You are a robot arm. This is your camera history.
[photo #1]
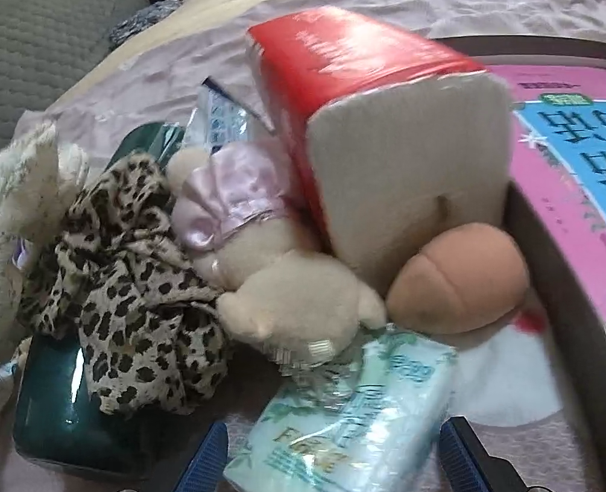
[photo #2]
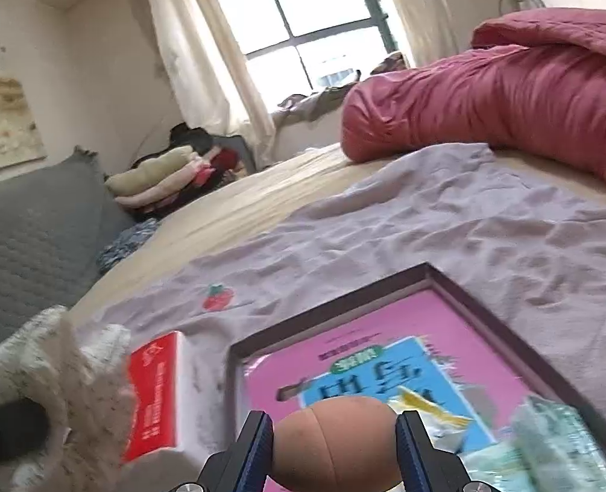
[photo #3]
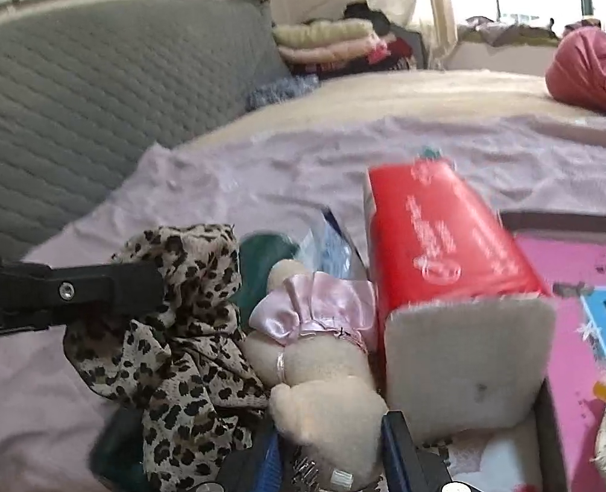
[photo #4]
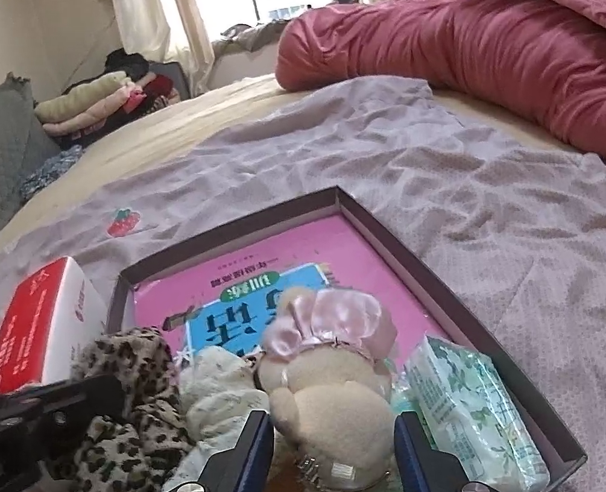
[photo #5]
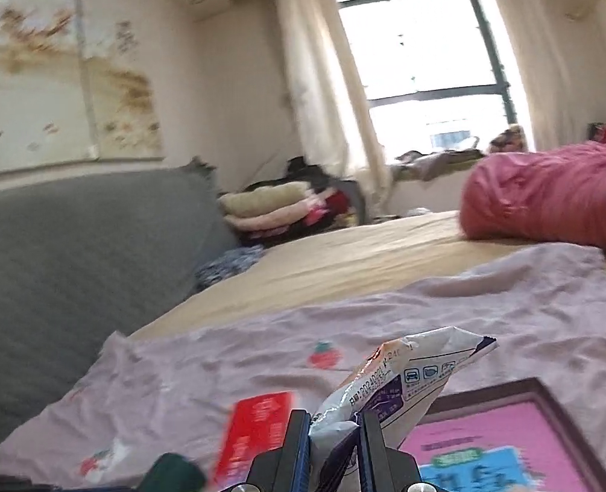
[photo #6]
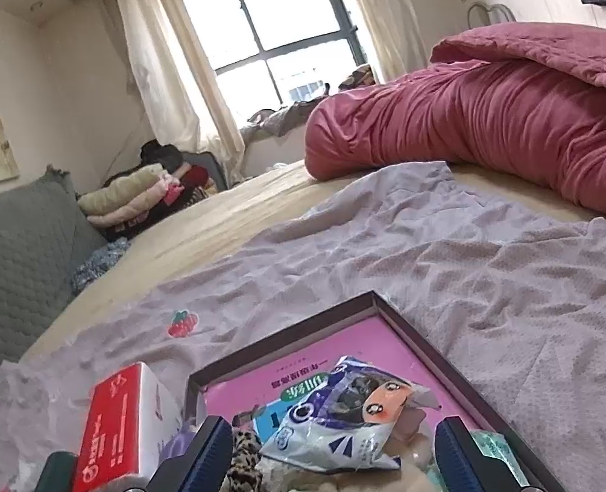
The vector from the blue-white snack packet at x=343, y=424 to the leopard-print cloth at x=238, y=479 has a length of 80 mm.
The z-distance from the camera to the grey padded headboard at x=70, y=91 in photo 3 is 691 mm.
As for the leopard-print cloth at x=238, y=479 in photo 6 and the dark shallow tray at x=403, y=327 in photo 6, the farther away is the dark shallow tray.
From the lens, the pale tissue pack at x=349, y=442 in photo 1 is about 98 mm away.
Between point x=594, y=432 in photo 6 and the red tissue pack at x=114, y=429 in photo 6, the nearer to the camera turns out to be point x=594, y=432 in photo 6.
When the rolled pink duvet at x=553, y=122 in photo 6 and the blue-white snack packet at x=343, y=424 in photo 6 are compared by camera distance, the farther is the rolled pink duvet.
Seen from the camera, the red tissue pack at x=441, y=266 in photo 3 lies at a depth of 144 mm.
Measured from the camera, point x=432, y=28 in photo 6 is 2758 mm away.
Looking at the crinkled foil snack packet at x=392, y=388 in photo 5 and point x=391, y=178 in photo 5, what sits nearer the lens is the crinkled foil snack packet at x=392, y=388 in photo 5.
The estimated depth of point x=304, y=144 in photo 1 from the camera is 109 mm.
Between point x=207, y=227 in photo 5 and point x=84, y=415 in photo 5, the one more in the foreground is point x=84, y=415 in photo 5.
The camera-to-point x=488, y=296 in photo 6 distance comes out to 342 mm.
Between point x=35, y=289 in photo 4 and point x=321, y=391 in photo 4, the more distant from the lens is point x=35, y=289 in photo 4.
